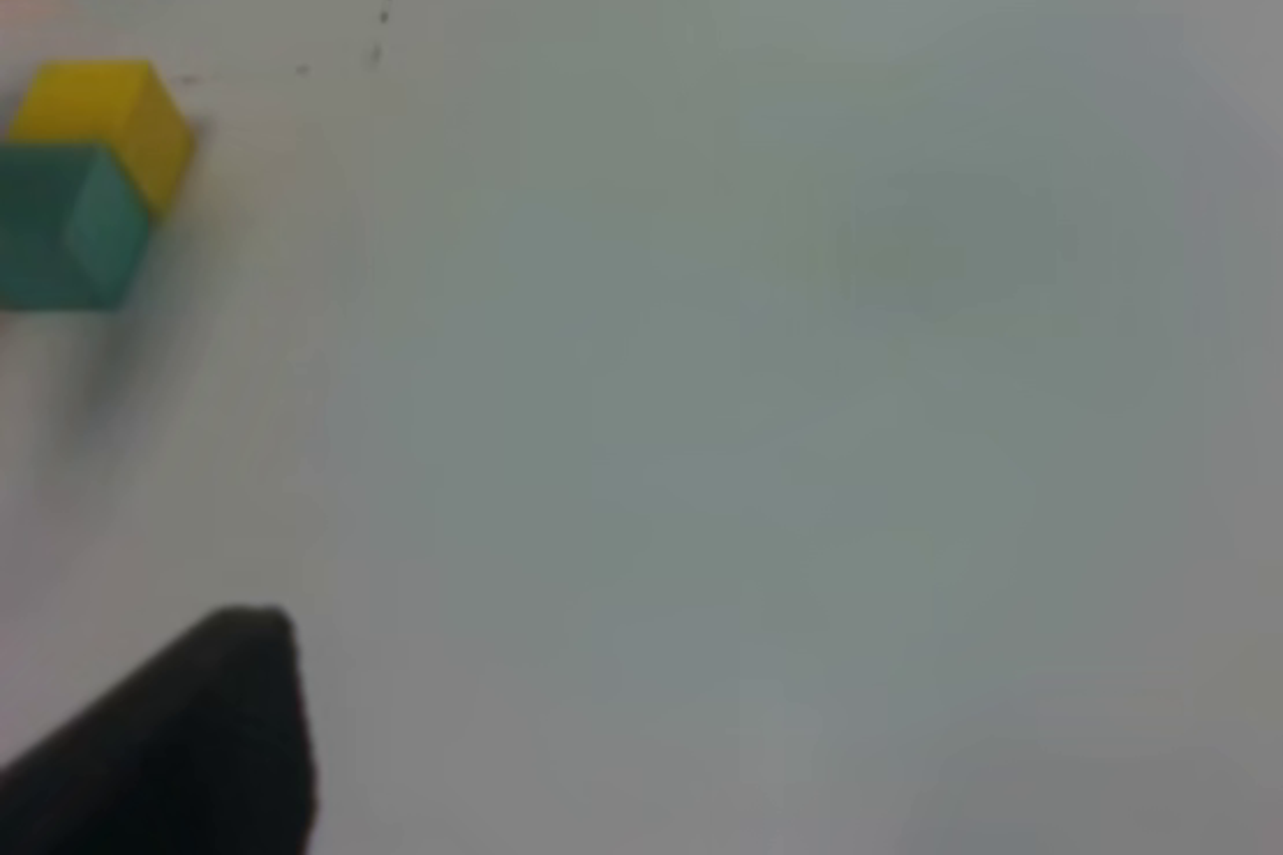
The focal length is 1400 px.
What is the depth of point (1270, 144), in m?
0.456
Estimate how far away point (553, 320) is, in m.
0.427
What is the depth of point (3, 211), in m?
0.420
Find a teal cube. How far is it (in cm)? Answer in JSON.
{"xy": [75, 218], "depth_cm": 42.6}
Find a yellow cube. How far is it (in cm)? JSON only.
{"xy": [116, 105], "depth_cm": 45.0}
